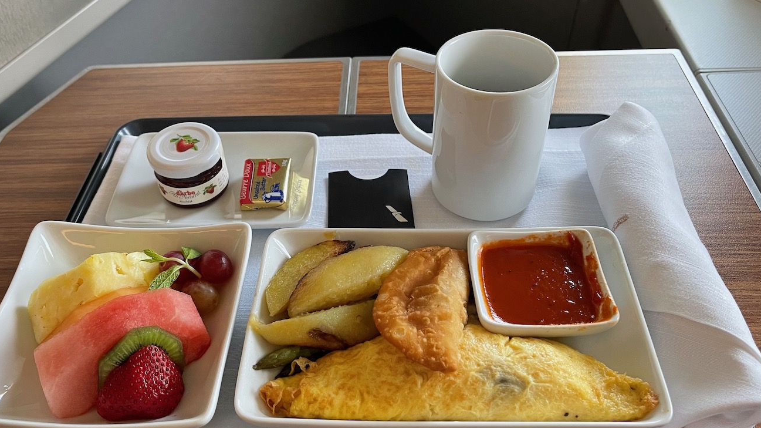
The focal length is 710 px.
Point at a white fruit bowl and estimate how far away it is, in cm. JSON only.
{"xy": [14, 343], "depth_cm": 37.4}
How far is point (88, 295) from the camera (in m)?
0.375
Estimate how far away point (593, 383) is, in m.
0.336
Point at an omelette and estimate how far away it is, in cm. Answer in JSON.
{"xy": [467, 388], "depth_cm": 33.4}
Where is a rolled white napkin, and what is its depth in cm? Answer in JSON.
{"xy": [678, 285], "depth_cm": 37.2}
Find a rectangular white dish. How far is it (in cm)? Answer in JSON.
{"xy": [604, 344], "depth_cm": 36.3}
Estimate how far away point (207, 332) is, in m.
0.379
